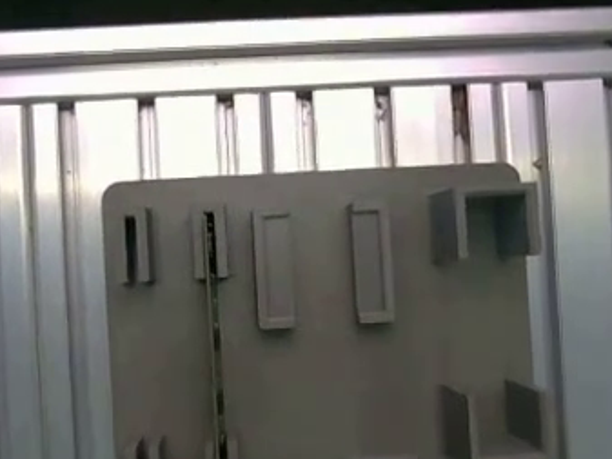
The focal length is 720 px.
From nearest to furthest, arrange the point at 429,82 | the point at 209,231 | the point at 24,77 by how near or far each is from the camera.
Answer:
the point at 209,231
the point at 24,77
the point at 429,82

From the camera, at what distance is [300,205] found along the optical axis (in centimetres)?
35.3

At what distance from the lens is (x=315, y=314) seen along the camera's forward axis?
0.351 meters

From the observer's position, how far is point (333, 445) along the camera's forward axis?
0.349 metres

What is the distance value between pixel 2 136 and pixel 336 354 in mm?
198

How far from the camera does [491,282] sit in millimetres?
362

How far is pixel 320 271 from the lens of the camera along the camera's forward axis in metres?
0.352

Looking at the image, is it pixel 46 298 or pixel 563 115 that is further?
pixel 563 115

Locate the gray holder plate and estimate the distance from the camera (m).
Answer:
[404, 347], 0.355 m

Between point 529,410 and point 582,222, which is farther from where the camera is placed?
point 582,222

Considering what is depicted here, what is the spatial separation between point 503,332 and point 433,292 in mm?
41

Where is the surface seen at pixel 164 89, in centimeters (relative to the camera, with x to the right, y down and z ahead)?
(-7.1, -7.0, 35.8)

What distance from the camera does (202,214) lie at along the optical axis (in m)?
0.327

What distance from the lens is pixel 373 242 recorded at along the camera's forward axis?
34.8cm

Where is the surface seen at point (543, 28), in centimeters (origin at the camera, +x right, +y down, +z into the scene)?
(12.2, -10.3, 37.9)

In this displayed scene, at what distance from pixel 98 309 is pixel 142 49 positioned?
13.1 centimetres

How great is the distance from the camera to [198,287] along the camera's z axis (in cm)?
34.6

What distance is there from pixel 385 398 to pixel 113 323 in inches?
5.42
